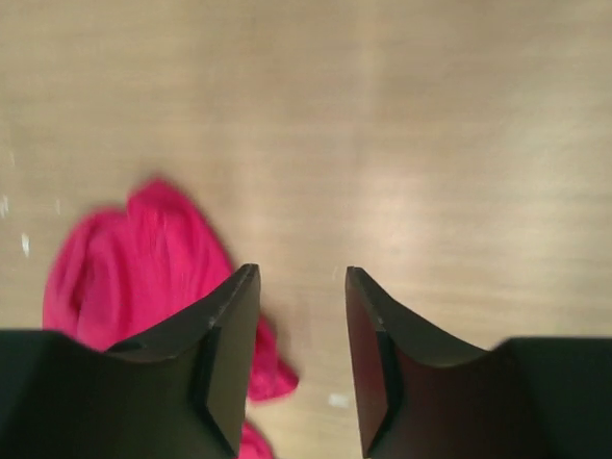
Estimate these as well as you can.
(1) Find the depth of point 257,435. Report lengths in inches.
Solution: around 16.2in
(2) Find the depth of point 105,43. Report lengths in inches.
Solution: around 11.9in
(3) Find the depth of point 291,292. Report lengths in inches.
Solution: around 13.3in
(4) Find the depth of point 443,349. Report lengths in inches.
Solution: around 2.9in
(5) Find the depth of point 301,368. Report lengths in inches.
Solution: around 14.5in
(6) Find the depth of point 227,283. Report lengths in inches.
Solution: around 4.8in
